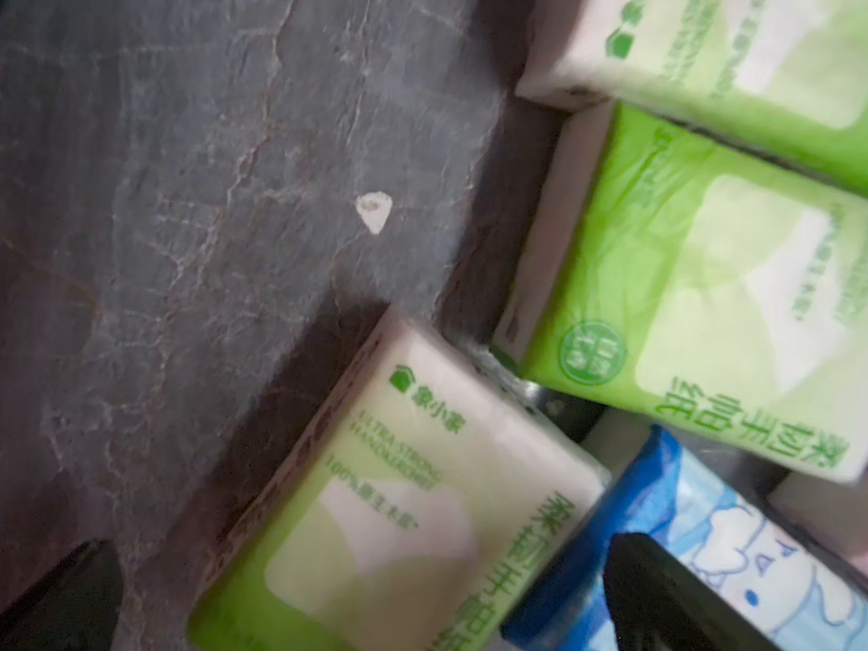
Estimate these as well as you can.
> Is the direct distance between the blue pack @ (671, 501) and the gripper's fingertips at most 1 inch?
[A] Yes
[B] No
B
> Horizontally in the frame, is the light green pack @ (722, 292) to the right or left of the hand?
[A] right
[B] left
A
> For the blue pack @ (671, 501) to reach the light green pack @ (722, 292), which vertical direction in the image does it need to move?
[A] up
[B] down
A
